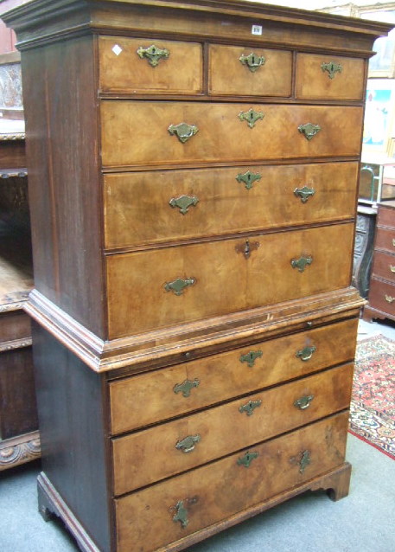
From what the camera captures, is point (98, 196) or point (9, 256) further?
point (9, 256)

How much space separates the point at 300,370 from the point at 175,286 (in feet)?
2.18

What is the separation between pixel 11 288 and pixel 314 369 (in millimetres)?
1256

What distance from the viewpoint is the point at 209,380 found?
6.05ft

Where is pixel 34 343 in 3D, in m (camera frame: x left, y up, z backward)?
(0.60, -0.25, -2.11)

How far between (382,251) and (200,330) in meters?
2.71

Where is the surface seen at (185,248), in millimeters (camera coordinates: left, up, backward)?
(36, 80, -1689)

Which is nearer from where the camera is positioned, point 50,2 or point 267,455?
point 50,2

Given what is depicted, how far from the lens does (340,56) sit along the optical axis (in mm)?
1862

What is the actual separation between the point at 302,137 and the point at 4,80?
179 cm

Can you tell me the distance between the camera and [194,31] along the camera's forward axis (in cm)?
152

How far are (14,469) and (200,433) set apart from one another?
42.3 inches

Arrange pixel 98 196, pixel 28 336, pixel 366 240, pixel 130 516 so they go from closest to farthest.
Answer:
1. pixel 98 196
2. pixel 130 516
3. pixel 28 336
4. pixel 366 240

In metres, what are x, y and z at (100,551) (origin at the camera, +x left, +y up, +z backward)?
(0.31, -0.89, -1.87)

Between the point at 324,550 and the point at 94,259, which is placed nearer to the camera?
the point at 94,259

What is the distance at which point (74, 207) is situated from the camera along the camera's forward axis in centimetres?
164

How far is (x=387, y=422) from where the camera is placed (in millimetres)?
2924

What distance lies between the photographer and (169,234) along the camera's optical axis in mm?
1647

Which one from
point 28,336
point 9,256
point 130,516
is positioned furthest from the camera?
point 9,256

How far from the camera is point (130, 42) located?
1.44 meters

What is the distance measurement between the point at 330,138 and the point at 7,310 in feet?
4.42

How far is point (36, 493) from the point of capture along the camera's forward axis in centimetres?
238

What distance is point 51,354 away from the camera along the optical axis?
6.47 ft
